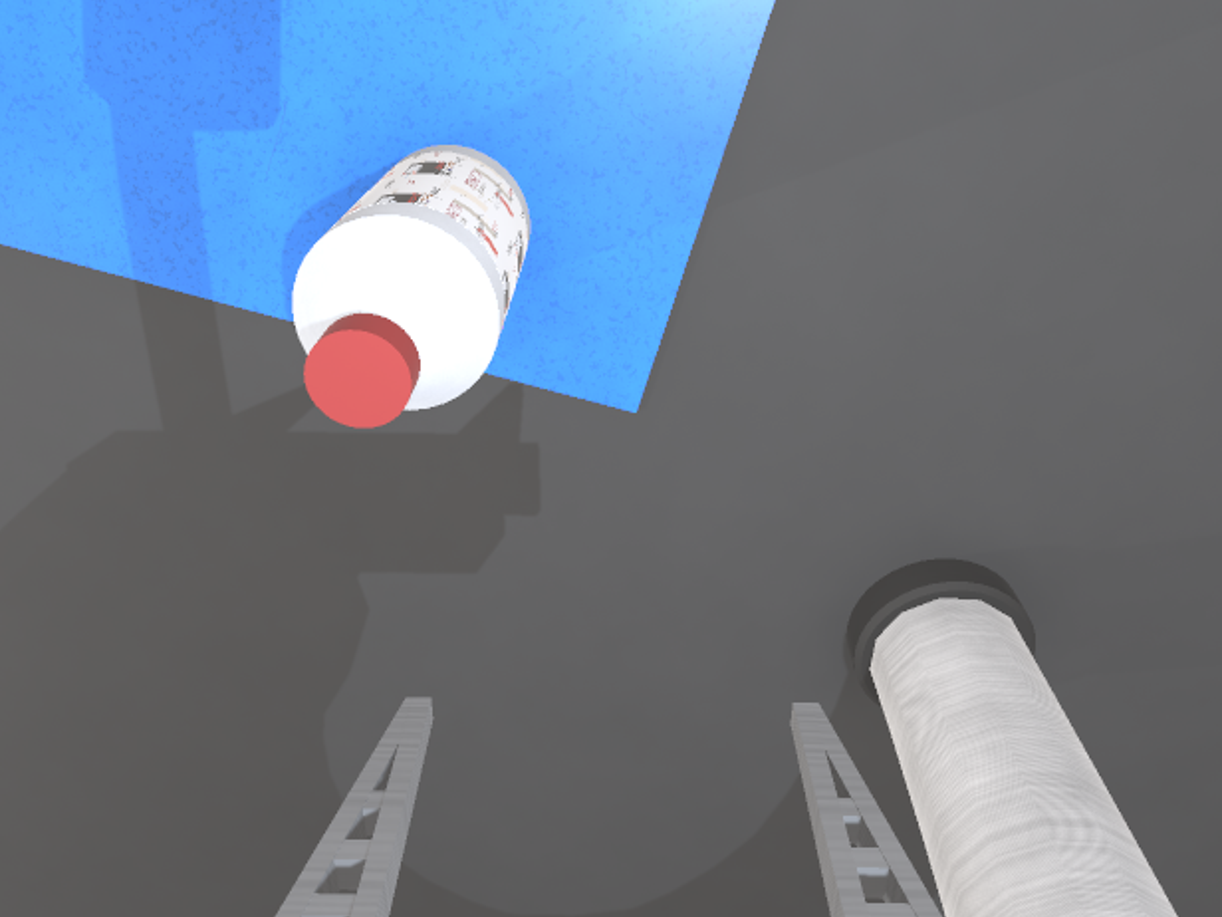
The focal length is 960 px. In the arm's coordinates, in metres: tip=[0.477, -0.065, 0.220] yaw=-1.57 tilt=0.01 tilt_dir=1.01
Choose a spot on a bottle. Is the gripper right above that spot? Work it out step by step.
Bottle: pixel (411, 286)
Spot straight below the gripper: (620, 210)
Error right in the picture: about -0.062 m
Error up in the picture: about 0.011 m, after correcting for the viewing angle (in raw pixels, the point is below the landing spot)
Picture right, in the arm's axes = (cos(yaw), sin(yaw)) = (cos(-1.57), sin(-1.57)) = (0.001, -1.000)
Picture up, in the arm's axes = (-sin(yaw), cos(yaw)) = (1.000, 0.001)
Move = error right * picture right + error up * picture up = -0.062 * (0.001, -1.000) + 0.011 * (1.000, 0.001) = (0.011, 0.062) m
Target = tip + move = (0.477, -0.065) + (0.011, 0.062) = (0.488, -0.003) m
Distance to move = sqrt(0.011^2 + 0.062^2) = 0.063 m
Lined up (within 0.02 m)? 0.063 >= 0.02, so no
